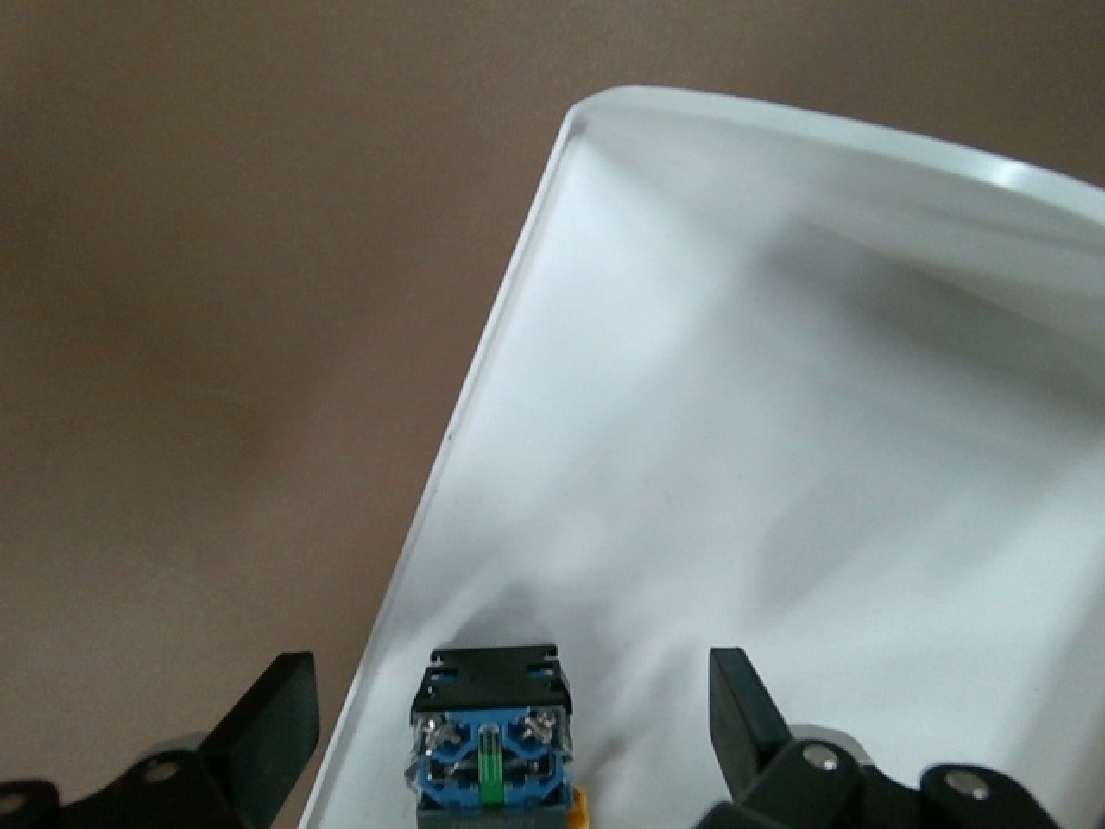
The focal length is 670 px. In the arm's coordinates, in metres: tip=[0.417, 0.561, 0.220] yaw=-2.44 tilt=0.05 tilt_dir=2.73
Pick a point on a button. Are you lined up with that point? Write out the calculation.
Button: at (492, 726)
Spot straight below the gripper: (512, 659)
Gap right in the image: about -0.004 m
Gap up in the image: about -0.010 m
Image right, in the arm's axes = (cos(yaw), sin(yaw)) = (cos(-2.44), sin(-2.44)) = (-0.764, -0.645)
Image up, in the arm's axes = (-sin(yaw), cos(yaw)) = (0.645, -0.764)
Move = gap right * image right + gap up * image up = -0.004 * (-0.764, -0.645) + (-0.010) * (0.645, -0.764) = (-0.003, 0.010) m
Target = tip + move = (0.417, 0.561) + (-0.003, 0.010) = (0.414, 0.571) m
Length of the move = sqrt((-0.003)^2 + 0.010^2) = 0.010 m
Lined up (within 0.02 m)? 0.010 < 0.02, so yes
